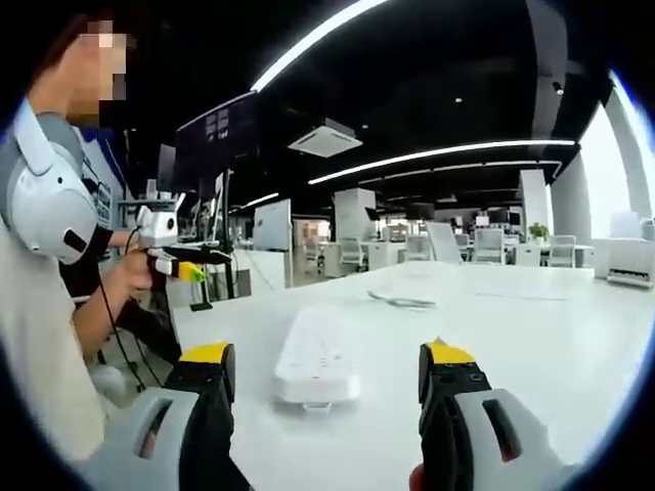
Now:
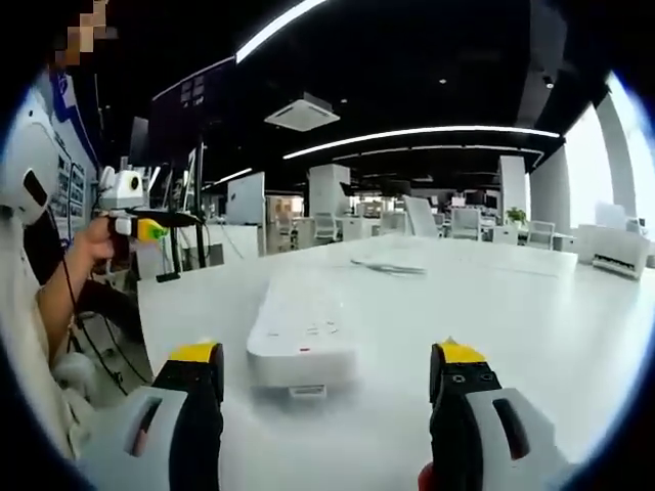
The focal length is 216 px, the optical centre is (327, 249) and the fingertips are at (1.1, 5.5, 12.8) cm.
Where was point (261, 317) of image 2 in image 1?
[285, 350]
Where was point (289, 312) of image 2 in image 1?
[308, 347]
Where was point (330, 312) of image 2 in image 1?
[344, 346]
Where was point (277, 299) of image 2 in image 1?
[300, 332]
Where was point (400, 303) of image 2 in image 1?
[407, 337]
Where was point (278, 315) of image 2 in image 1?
[300, 348]
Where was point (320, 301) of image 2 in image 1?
[337, 335]
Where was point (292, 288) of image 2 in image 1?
[311, 326]
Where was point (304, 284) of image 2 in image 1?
[324, 319]
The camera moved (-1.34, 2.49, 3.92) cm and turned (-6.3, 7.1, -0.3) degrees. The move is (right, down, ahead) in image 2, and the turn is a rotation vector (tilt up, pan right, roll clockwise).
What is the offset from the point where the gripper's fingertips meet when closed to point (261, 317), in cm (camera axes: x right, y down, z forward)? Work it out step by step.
Match in image 1: (285, 350)
Lens distortion: small
Without the rotation = (285, 350) rotated by (6.3, -7.1, 0.3) degrees = (258, 325)
Shift in y = 325 - 317 = 8 px, too small to triangulate
Estimated depth: about 15.3 cm
Right of the camera: about -5.0 cm
Down from the camera: about 5.2 cm
Offset = (right, down, depth) - fingertips = (-5.0, 5.2, 15.3) - (1.1, 5.5, 12.8) = (-6.1, -0.3, 2.5) cm
Would the fingertips close on that exact spot? no
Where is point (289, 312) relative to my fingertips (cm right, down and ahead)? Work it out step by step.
Match in image 1: (308, 347)
Lens distortion: small
Without the rotation = (308, 347) rotated by (6.3, -7.1, 0.3) degrees = (282, 321)
Shift in y = 321 - 312 = 9 px, too small to triangulate
Estimated depth: about 16.5 cm
Right of the camera: about -3.0 cm
Down from the camera: about 5.0 cm
Offset = (right, down, depth) - fingertips = (-3.0, 5.0, 16.5) - (1.1, 5.5, 12.8) = (-4.1, -0.5, 3.7) cm
Would the fingertips close on that exact spot? no
